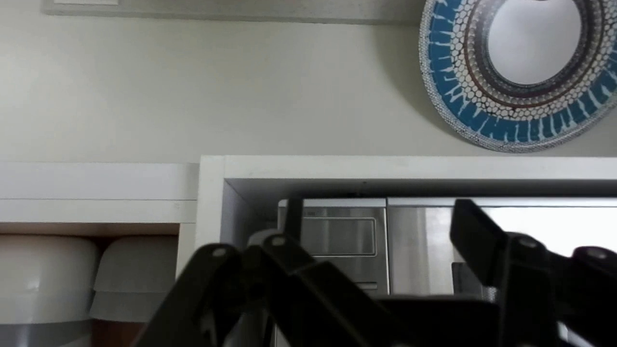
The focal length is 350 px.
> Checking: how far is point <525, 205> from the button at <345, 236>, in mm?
148 mm
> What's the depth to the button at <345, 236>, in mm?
280 mm
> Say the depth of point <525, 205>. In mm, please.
286 mm
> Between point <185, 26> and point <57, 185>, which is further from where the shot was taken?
point <185, 26>
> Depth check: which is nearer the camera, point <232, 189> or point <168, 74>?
point <232, 189>
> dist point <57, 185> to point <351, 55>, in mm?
585 mm
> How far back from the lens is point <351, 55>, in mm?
729 mm
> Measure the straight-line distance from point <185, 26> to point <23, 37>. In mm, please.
322 mm
